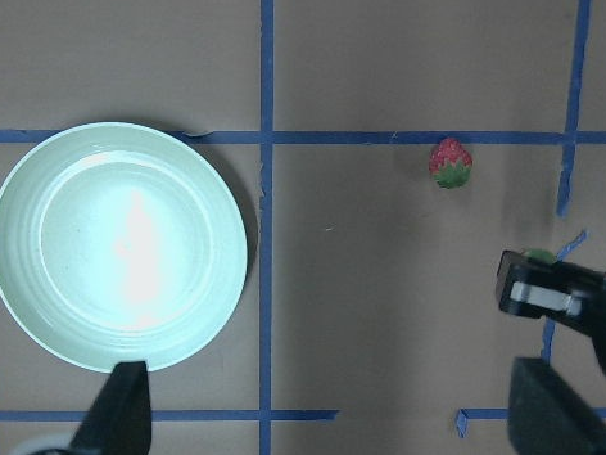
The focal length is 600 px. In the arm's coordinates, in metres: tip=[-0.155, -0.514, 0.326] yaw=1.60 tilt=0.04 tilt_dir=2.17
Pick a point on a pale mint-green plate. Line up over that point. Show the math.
Pale mint-green plate: pixel (118, 239)
Going straight down, the gripper lands at: (294, 205)
Gap right in the picture ≈ -0.139 m
Gap up in the picture ≈ -0.024 m
Picture right, in the arm's axes = (cos(yaw), sin(yaw)) = (cos(1.60), sin(1.60)) = (-0.029, 1.000)
Picture up, in the arm's axes = (-sin(yaw), cos(yaw)) = (-1.000, -0.029)
Move = gap right * picture right + gap up * picture up = -0.139 * (-0.029, 1.000) + (-0.024) * (-1.000, -0.029) = (0.028, -0.138) m
Goal = tip + move = (-0.155, -0.514) + (0.028, -0.138) = (-0.127, -0.652) m
Length of the move = sqrt(0.028^2 + (-0.138)^2) = 0.141 m
Lined up before the move (within 0.02 m)? 0.141 >= 0.02, so no
